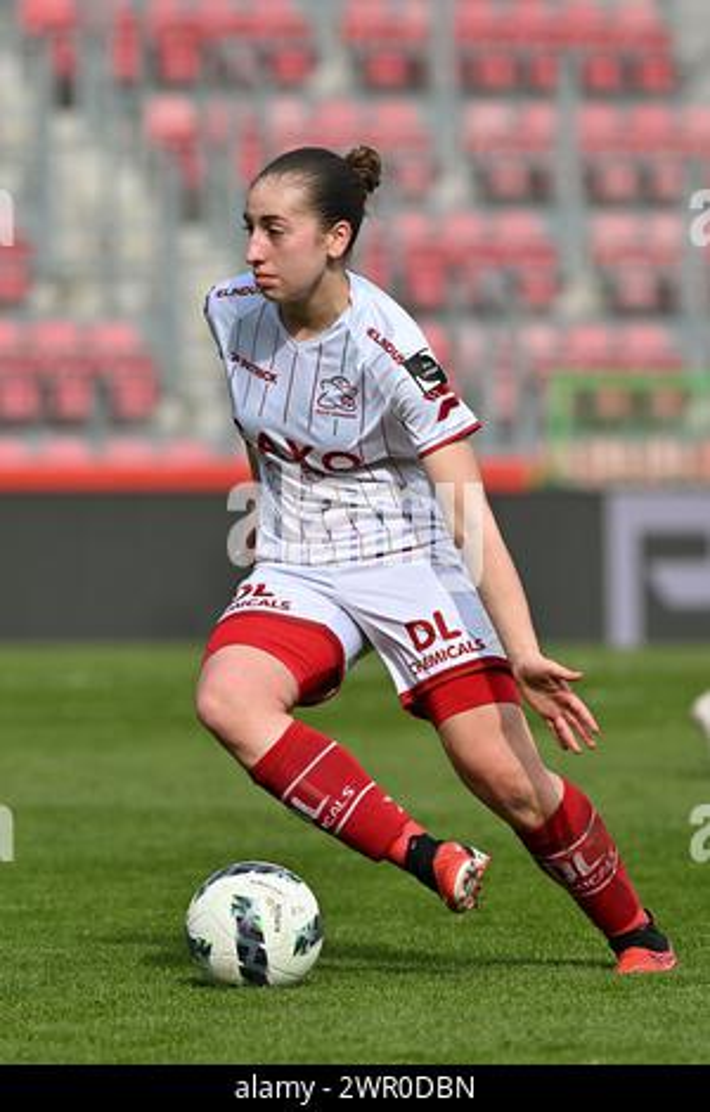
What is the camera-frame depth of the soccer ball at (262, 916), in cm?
599.6
